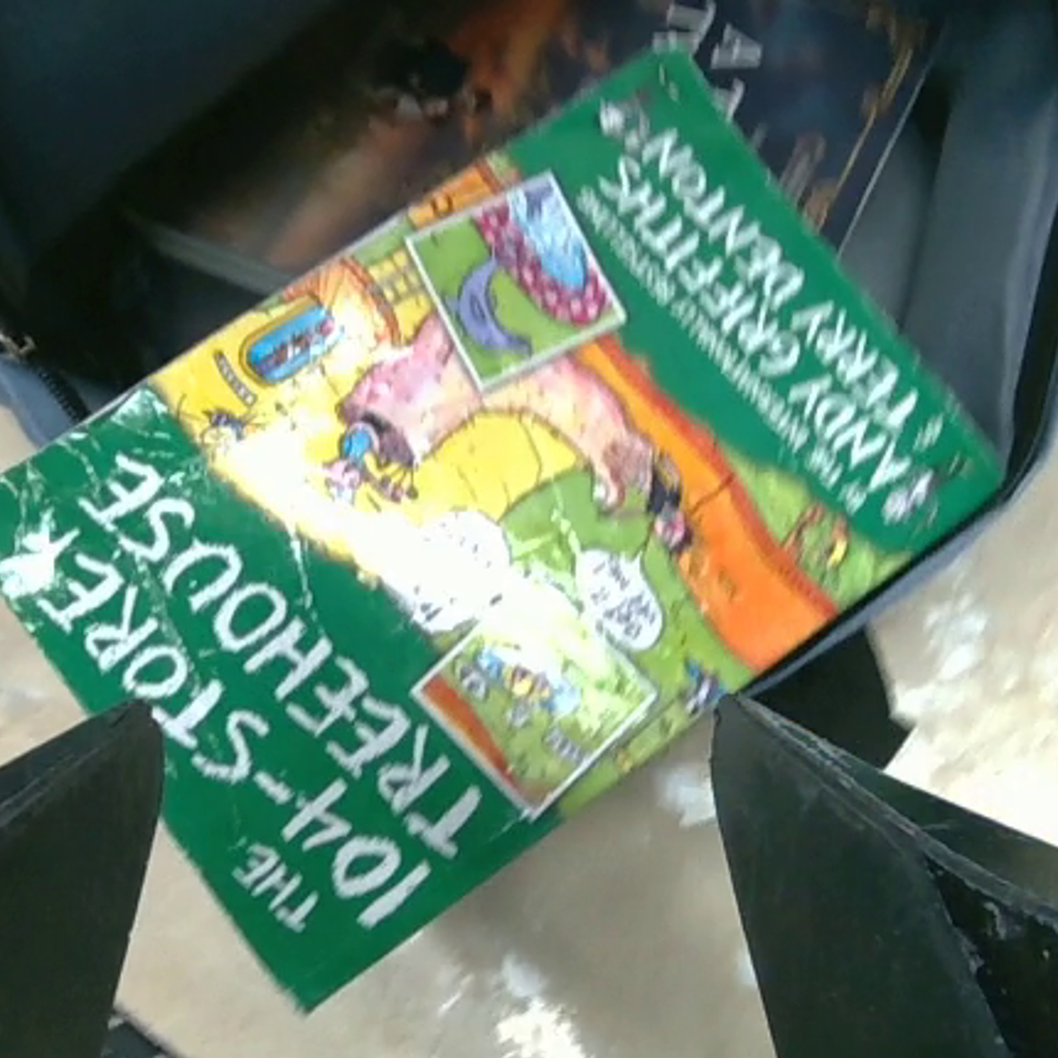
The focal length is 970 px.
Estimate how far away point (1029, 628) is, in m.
0.25
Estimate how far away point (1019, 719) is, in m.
0.25
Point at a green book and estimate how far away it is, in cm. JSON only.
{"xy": [426, 547], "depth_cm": 21.1}
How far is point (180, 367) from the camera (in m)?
0.21
